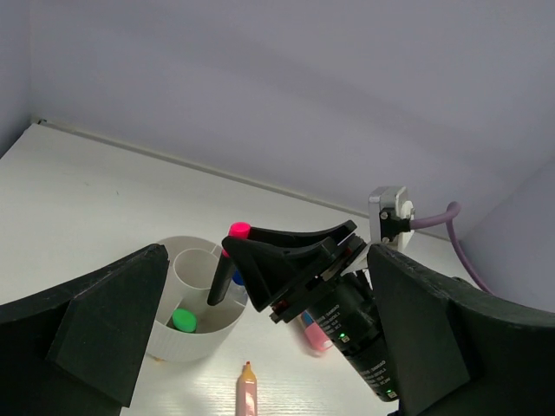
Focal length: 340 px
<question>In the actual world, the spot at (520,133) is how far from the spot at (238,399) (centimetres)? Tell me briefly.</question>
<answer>87.2 cm</answer>
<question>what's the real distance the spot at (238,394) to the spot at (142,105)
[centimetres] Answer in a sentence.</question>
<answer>They're about 56.6 cm apart.</answer>
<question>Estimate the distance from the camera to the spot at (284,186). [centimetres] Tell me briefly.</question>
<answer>Roughly 86.0 cm from the viewpoint.</answer>
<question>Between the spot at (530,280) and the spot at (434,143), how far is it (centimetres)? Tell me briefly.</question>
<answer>Around 42.7 cm.</answer>
